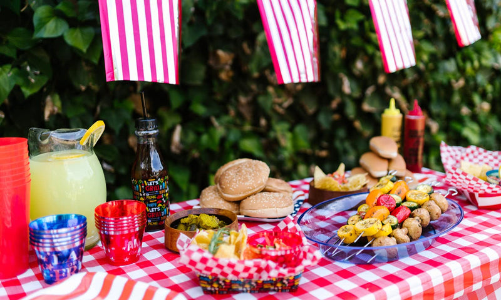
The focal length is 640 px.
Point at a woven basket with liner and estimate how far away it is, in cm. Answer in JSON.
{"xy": [246, 269], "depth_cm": 102.4}
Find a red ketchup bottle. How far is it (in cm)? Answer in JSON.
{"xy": [414, 139], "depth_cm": 165.2}
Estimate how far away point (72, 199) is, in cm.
118.6
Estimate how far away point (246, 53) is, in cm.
220.9
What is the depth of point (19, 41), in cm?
166.1
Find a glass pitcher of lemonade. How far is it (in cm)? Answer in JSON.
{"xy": [66, 175], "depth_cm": 117.7}
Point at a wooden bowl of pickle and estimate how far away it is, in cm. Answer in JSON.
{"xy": [196, 222], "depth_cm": 119.7}
